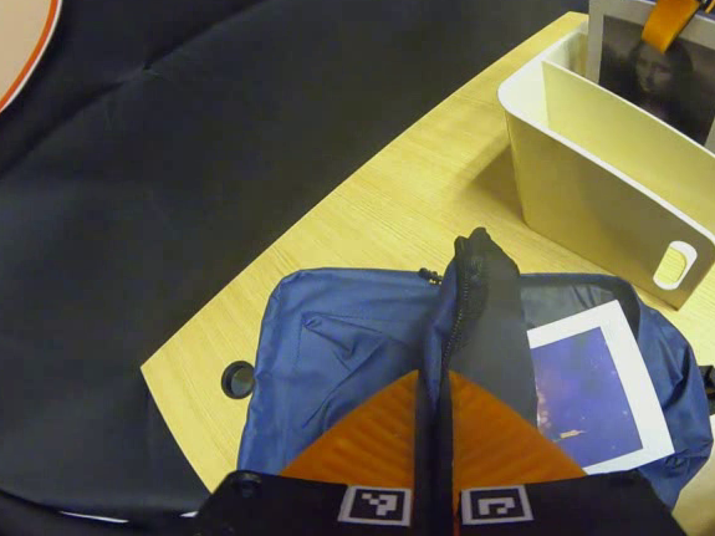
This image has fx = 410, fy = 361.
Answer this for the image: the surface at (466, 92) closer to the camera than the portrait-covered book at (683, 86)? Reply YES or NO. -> NO.
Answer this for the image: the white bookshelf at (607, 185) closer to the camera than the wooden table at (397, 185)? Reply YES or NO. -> YES.
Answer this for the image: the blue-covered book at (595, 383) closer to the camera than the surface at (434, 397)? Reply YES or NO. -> NO.
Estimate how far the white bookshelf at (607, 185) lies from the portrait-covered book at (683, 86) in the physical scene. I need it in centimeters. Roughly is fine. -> 14 cm.
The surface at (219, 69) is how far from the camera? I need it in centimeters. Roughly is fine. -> 31 cm.
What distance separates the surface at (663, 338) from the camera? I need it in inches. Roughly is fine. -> 11 in.
